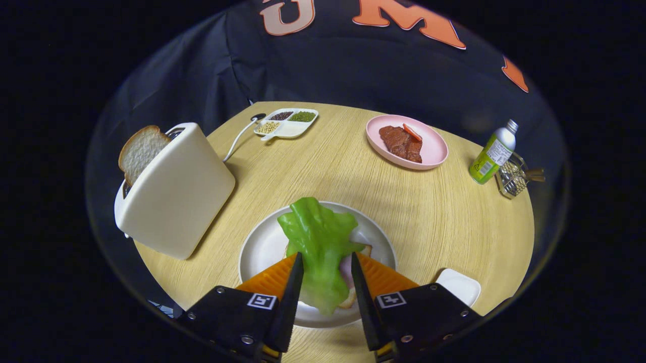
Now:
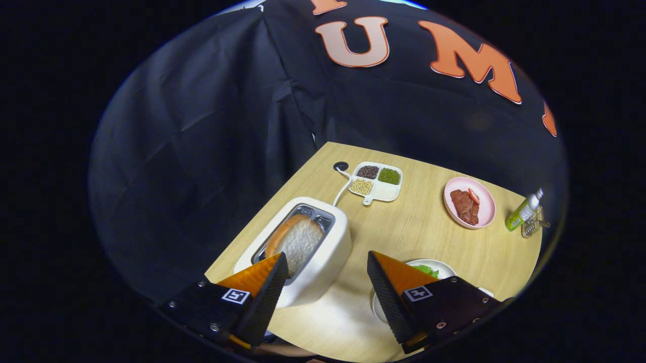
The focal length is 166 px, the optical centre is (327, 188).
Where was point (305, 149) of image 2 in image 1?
hidden
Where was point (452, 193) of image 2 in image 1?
[381, 129]
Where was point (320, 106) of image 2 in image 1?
[256, 73]
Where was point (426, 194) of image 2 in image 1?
[345, 131]
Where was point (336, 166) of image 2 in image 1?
[253, 117]
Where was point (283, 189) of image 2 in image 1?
hidden
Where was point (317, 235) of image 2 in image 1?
[162, 144]
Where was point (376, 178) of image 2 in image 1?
[286, 119]
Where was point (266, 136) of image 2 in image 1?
[204, 106]
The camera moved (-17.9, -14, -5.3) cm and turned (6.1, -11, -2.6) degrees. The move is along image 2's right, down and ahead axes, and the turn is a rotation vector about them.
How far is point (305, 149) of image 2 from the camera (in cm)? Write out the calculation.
Match in image 1: hidden, so can't triangulate
Depth: about 97.7 cm
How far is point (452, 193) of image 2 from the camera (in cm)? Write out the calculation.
Match in image 1: (381, 129)
Lens distortion: too large to triangulate
Depth: about 41.2 cm
